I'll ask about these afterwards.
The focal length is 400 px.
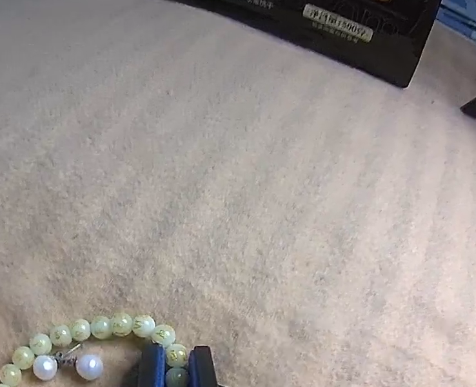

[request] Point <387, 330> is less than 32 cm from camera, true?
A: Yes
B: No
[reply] A: Yes
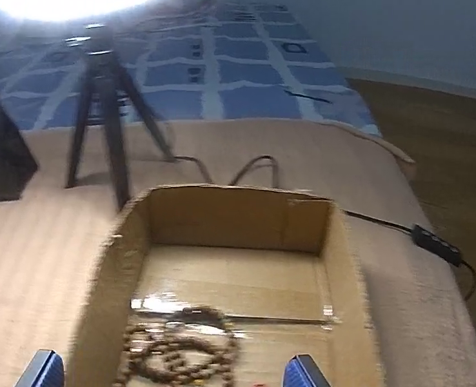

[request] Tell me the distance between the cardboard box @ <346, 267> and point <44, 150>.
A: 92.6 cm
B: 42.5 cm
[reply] B: 42.5 cm
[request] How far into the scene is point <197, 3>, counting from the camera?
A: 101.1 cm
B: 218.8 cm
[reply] A: 101.1 cm
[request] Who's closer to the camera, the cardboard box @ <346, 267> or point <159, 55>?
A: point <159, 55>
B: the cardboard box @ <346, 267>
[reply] B: the cardboard box @ <346, 267>
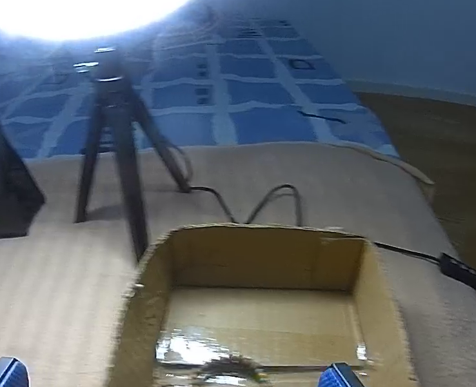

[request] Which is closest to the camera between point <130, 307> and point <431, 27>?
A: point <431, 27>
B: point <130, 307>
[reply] B: point <130, 307>
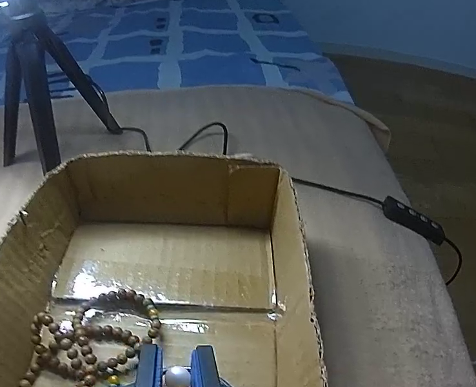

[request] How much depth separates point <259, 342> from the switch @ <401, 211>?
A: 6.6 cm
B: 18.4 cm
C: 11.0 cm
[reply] C: 11.0 cm
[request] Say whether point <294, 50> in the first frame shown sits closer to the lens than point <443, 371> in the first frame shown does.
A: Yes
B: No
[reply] B: No
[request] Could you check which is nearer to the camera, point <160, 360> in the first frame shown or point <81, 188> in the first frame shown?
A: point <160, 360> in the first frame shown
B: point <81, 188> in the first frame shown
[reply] A: point <160, 360> in the first frame shown
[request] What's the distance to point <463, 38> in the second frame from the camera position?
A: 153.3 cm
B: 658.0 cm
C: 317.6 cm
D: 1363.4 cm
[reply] A: 153.3 cm
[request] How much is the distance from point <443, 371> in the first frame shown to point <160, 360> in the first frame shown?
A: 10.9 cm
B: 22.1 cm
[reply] A: 10.9 cm
